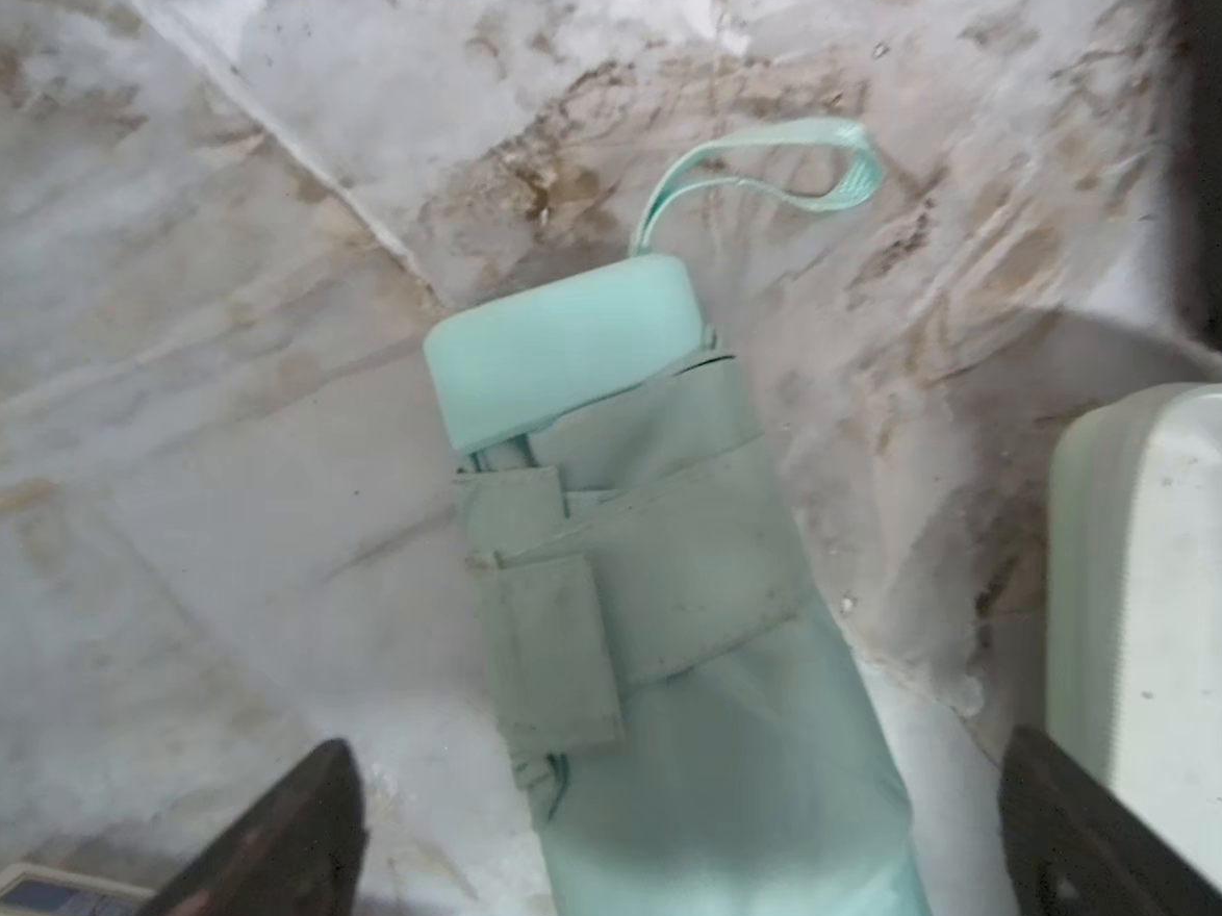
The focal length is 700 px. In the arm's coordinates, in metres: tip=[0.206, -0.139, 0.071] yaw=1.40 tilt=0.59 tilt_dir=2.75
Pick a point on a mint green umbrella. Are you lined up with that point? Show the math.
Mint green umbrella: at (672, 588)
Where the gripper would land: (667, 710)
Offset right in the image: about 0.001 m
Offset up in the image: about 0.018 m
Image right, in the arm's axes = (cos(yaw), sin(yaw)) = (cos(1.40), sin(1.40)) = (0.170, 0.985)
Image up, in the arm's axes = (-sin(yaw), cos(yaw)) = (-0.985, 0.170)
Move = offset right * image right + offset up * image up = 0.001 * (0.170, 0.985) + 0.018 * (-0.985, 0.170) = (-0.018, 0.004) m
Goal = tip + move = (0.206, -0.139) + (-0.018, 0.004) = (0.188, -0.135) m
Distance to move = sqrt((-0.018)^2 + 0.004^2) = 0.018 m
Lined up (within 0.02 m)? 0.018 < 0.02, so yes
